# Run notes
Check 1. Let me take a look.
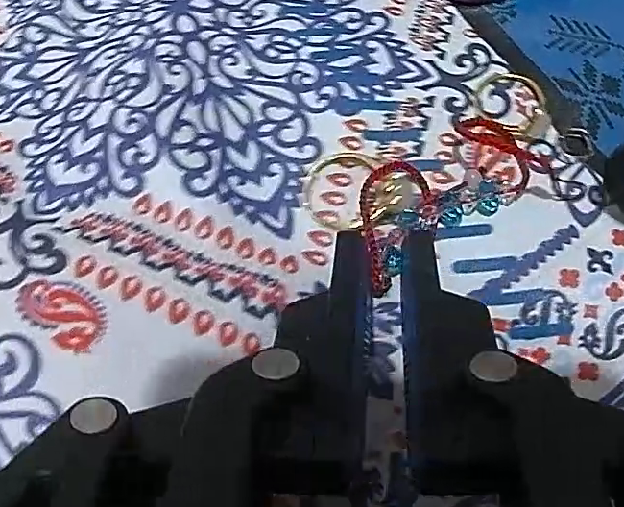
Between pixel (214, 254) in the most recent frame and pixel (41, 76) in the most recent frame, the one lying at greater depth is pixel (41, 76) in the most recent frame.
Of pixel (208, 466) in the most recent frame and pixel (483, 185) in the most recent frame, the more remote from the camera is pixel (483, 185) in the most recent frame.
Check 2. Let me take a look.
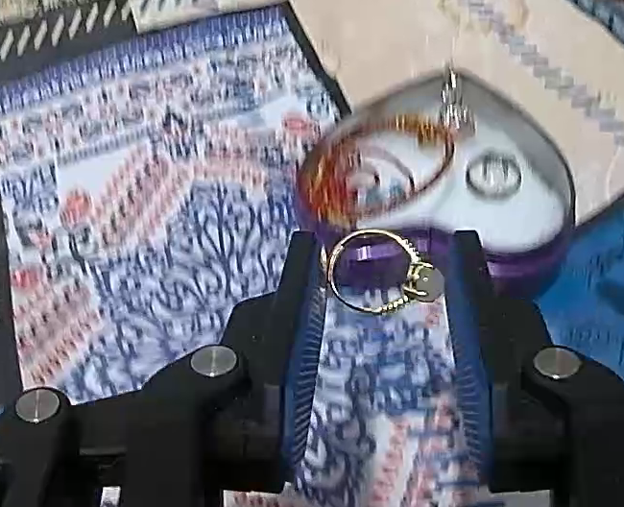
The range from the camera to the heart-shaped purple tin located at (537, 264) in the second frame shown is 19 centimeters.
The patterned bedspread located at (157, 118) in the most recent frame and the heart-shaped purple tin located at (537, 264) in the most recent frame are 18 centimeters apart.
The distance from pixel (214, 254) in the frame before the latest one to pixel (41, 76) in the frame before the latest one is 8 centimeters.
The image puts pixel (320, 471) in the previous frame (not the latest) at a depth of 8 centimeters.
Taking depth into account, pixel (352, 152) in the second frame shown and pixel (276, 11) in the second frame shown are 12 centimeters apart.
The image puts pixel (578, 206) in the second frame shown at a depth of 23 centimeters.
